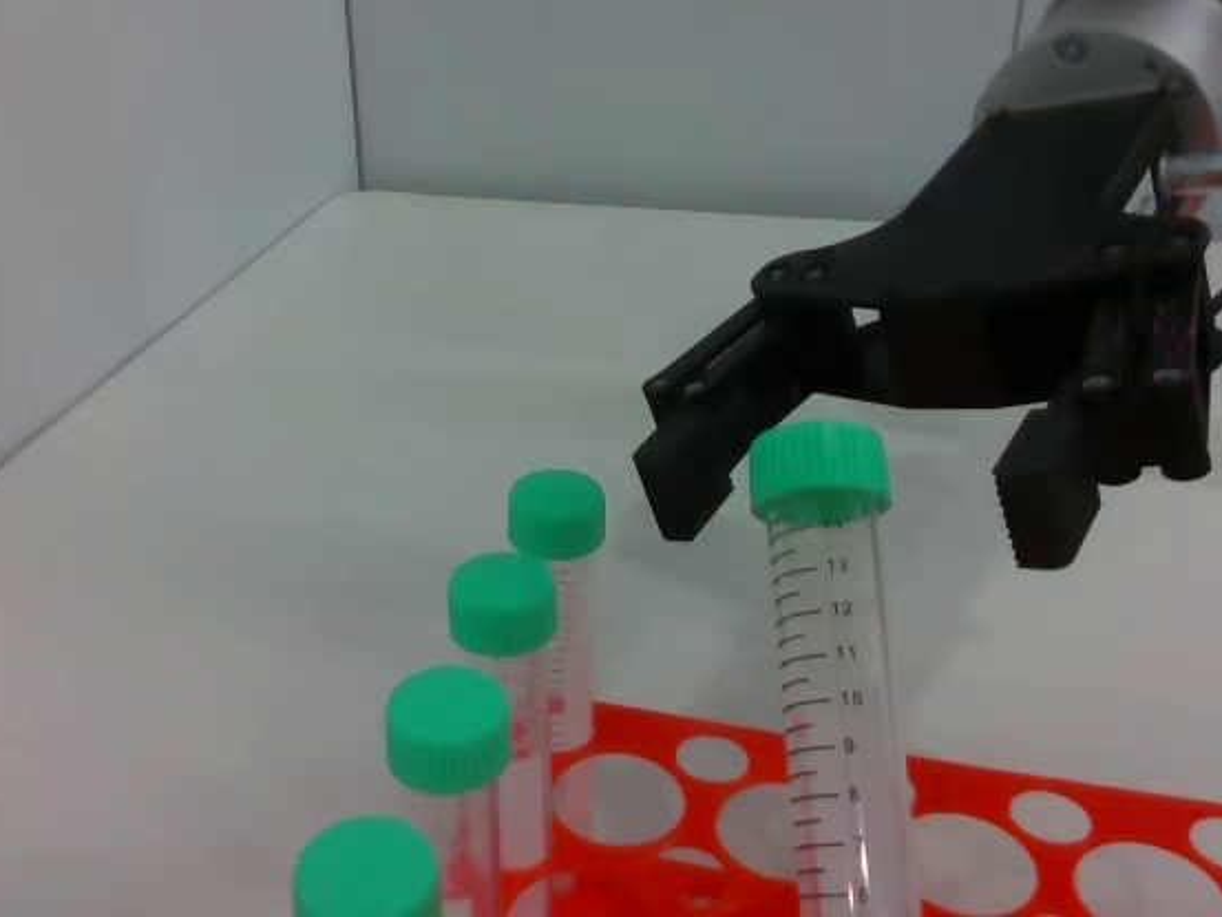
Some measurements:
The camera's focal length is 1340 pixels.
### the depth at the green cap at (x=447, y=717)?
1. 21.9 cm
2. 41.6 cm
1

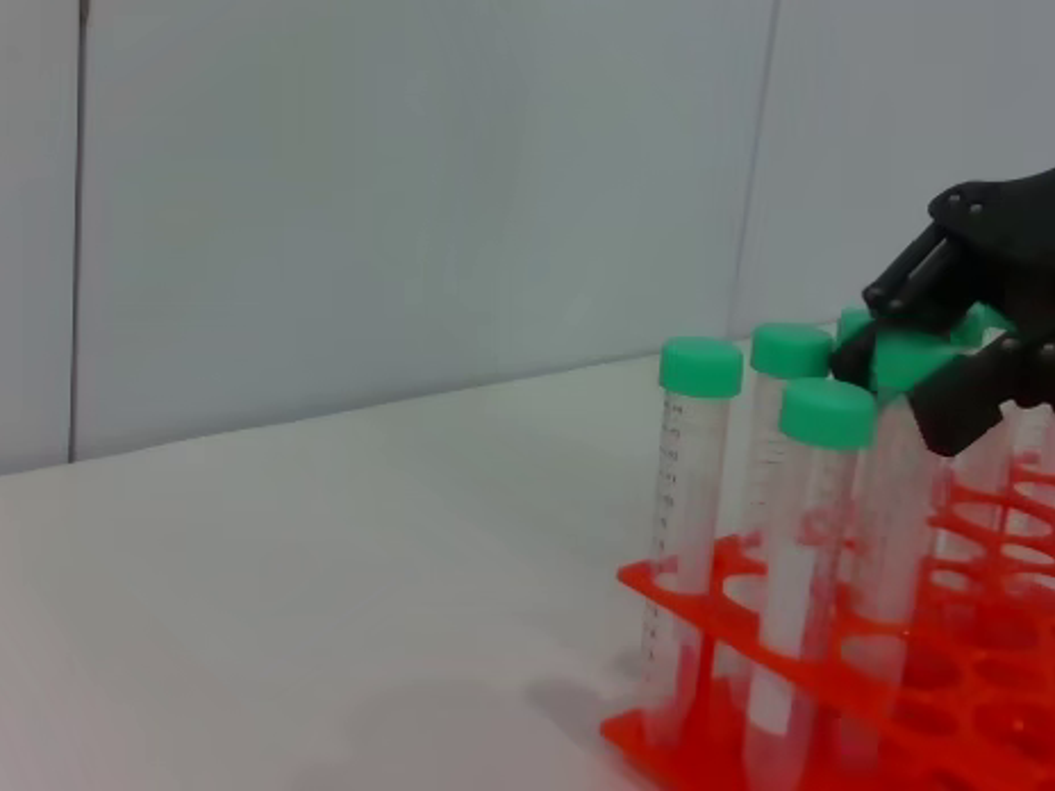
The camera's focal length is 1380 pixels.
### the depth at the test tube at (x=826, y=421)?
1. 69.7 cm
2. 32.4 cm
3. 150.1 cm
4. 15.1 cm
2

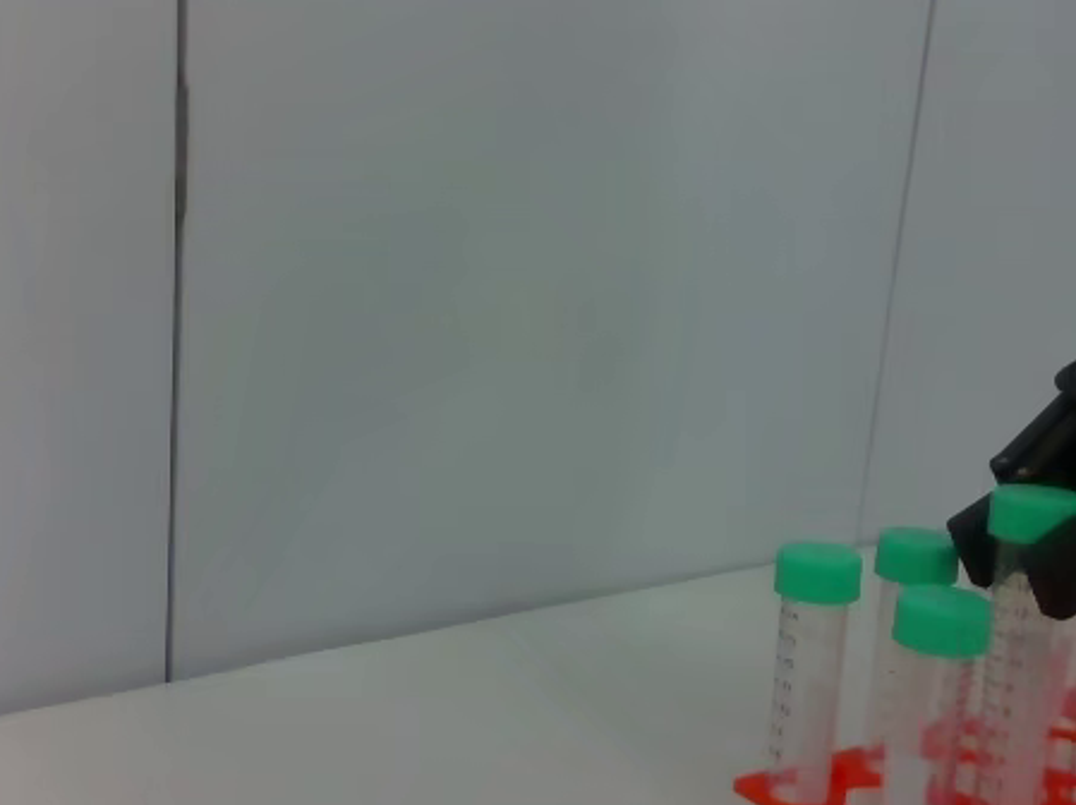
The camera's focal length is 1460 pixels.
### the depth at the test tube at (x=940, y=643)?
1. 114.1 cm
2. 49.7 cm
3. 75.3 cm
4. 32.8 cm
4

